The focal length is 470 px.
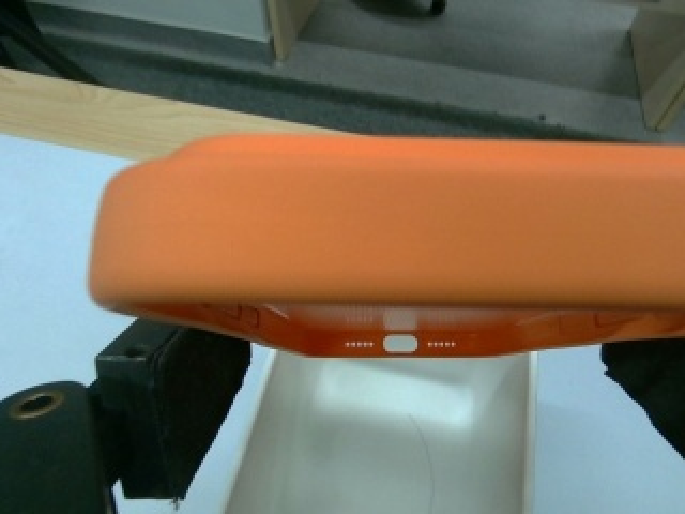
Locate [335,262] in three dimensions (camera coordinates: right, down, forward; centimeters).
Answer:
(-0.1, 0.0, 4.0)

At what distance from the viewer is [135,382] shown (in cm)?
6.9

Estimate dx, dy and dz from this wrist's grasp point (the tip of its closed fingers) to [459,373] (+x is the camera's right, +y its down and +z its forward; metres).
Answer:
(0.046, 0.058, 0.142)

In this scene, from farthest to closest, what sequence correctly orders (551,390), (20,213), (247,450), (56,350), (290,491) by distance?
(20,213), (56,350), (551,390), (290,491), (247,450)

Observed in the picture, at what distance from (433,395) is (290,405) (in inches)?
3.36

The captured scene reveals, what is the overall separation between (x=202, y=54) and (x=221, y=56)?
0.198ft

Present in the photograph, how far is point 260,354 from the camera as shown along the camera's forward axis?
10.70 inches

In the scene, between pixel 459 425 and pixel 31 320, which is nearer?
pixel 459 425

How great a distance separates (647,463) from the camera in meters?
0.23

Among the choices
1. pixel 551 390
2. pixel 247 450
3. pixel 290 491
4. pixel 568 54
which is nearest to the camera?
pixel 247 450

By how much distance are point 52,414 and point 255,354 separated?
210mm

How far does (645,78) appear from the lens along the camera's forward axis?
1.36 m

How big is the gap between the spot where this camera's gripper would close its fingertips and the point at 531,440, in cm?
8.1

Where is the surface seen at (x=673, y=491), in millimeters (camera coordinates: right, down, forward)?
(168, 119, 220)

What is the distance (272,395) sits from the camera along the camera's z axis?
0.18 meters

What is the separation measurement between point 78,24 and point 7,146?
1.48 meters

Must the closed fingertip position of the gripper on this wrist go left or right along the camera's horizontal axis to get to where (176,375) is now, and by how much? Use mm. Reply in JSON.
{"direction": "left", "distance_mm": 44}

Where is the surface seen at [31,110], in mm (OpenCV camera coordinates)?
(-269, -127, 427)

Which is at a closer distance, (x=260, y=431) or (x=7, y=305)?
(x=260, y=431)

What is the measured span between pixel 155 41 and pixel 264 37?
364mm

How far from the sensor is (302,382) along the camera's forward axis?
229 mm

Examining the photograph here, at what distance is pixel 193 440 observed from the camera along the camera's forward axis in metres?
0.08

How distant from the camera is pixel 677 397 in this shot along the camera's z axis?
0.245 ft

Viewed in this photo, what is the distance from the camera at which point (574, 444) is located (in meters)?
0.24

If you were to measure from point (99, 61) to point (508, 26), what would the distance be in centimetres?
136.3

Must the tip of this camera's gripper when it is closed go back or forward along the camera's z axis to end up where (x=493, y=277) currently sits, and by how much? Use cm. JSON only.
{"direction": "back", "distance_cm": 7.2}

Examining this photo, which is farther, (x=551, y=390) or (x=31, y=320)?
(x=31, y=320)
